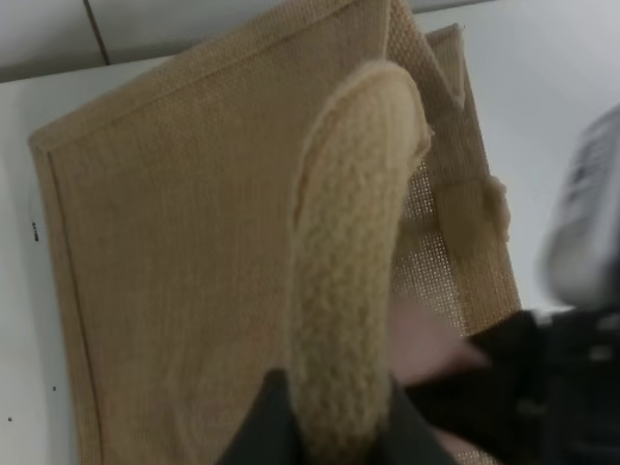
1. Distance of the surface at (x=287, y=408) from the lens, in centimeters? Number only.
10.3
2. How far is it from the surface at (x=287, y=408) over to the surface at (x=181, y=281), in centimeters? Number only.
30.3
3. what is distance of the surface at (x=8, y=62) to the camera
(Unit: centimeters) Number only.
50.4
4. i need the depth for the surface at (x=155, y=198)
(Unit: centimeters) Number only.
41.3
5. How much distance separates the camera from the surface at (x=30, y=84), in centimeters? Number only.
49.5
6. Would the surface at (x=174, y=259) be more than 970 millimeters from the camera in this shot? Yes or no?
no
